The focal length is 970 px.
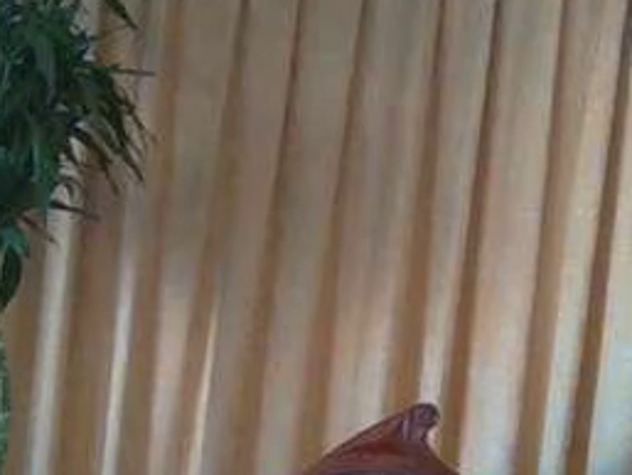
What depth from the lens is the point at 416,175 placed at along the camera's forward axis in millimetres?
2655

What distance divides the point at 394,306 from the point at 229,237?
49.1 cm

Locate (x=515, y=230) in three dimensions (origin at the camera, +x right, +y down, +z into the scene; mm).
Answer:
(536, -17, 2607)

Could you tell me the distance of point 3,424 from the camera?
82.23 inches

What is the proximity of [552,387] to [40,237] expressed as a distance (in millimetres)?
1442

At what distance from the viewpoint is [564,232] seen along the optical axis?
2.595m

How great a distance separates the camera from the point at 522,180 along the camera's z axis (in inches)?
103.09

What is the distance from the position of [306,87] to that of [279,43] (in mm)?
143

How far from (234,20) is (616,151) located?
1.094m

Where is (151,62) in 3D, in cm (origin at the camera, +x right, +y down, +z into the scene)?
(-44.8, -47.2, 275.1)

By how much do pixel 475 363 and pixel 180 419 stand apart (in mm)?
830

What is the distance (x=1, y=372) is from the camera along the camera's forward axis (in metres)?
2.083

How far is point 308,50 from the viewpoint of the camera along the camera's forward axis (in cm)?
272.5

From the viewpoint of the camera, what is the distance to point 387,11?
271.6 centimetres

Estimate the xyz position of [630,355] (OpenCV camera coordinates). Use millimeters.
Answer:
(840, 314, 2538)

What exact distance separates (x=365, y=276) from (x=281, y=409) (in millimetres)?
430

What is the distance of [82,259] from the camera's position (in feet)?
8.946

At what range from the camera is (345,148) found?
2688mm
